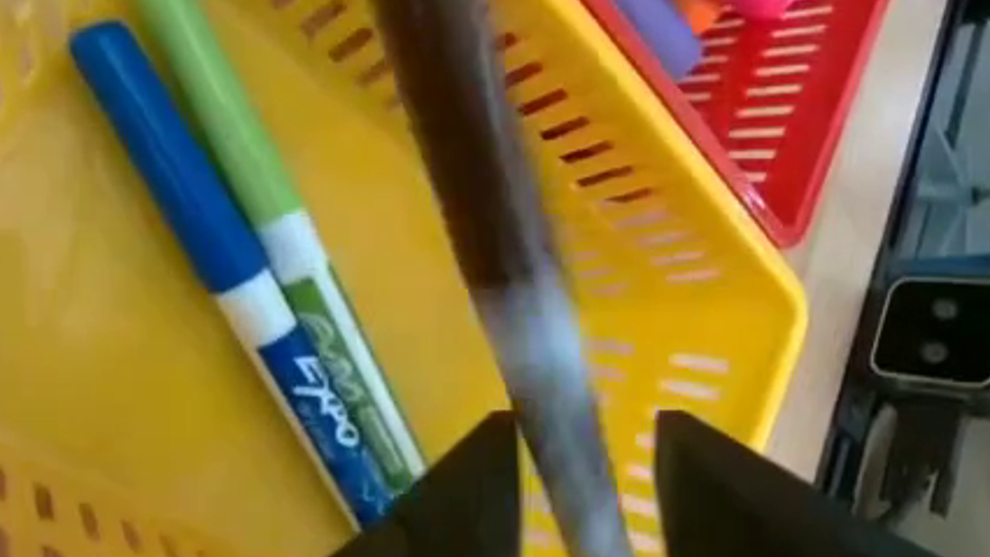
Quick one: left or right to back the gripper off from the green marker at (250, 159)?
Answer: right
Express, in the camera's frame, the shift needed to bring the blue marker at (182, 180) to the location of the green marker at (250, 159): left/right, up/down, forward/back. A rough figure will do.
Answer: right: 0.01 meters, up: 0.00 meters and forward: 0.01 meters
